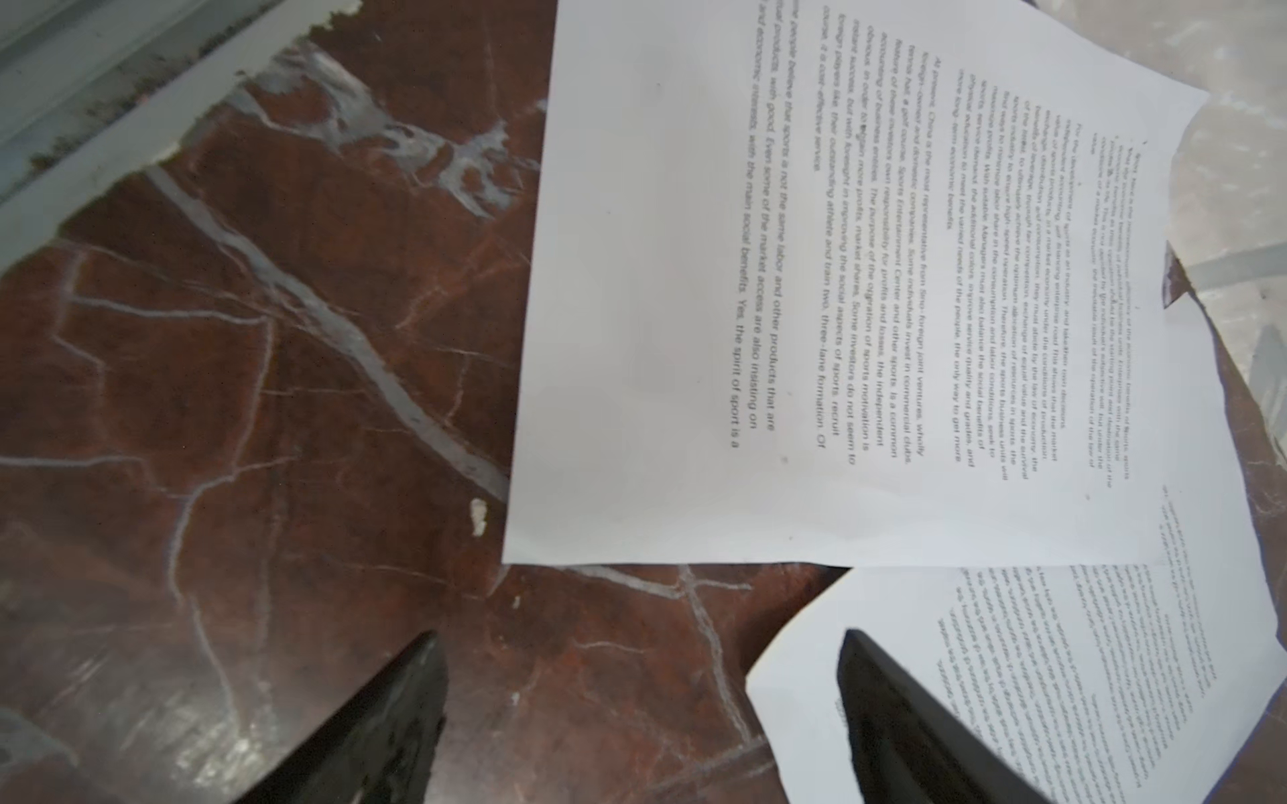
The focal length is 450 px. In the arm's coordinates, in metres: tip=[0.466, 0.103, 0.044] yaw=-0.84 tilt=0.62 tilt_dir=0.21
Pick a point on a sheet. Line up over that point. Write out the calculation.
Sheet: pixel (842, 347)
Where the gripper would land: (597, 604)
Gap right in the image ≈ 0.085 m
Gap up in the image ≈ 0.071 m
Image right, in the arm's axes = (cos(yaw), sin(yaw)) = (cos(-0.84), sin(-0.84)) = (0.667, -0.745)
Image up, in the arm's axes = (-sin(yaw), cos(yaw)) = (0.745, 0.667)
Move = gap right × image right + gap up × image up = 0.085 × (0.667, -0.745) + 0.071 × (0.745, 0.667) = (0.110, -0.016) m
Goal = tip + move = (0.466, 0.103) + (0.110, -0.016) = (0.576, 0.087) m
Distance to move = √(0.110² + (-0.016)²) = 0.111 m
Lined up already (within 0.02 m)? 0.111 ≥ 0.02, so no
